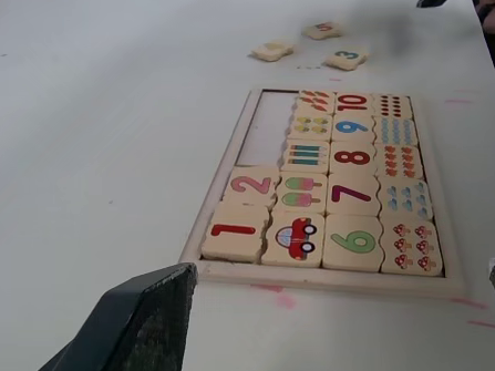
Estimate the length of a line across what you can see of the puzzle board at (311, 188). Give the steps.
Actual size ≈ 13.1 cm
Edges: (213, 181), (443, 198)
Size in pixels = √((443 - 213)² + (198 - 181)²) = 231 px
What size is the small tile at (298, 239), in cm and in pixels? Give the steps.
Actual size ≈ 2.8 cm
Edges: (266, 237), (322, 241)
Size in pixels = √((322 - 266)² + (241 - 237)²) = 56 px
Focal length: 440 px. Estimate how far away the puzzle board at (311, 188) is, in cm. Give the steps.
Depth = focal length × actual size / size in pixels = 440 × 13.1 / 231 = 25.0 cm
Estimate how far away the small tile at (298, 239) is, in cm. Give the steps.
Depth = focal length × actual size / size in pixels = 440 × 2.8 / 56 = 22.0 cm
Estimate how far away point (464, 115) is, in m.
0.323
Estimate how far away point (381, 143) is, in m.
0.284
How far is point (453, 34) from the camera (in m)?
0.454
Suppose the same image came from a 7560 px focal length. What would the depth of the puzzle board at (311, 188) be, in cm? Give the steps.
Depth = focal length × actual size / size in pixels = 7560 × 13.1 / 231 = 428.7 cm
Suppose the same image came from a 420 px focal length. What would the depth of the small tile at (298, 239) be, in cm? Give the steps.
Depth = focal length × actual size / size in pixels = 420 × 2.8 / 56 = 21.0 cm
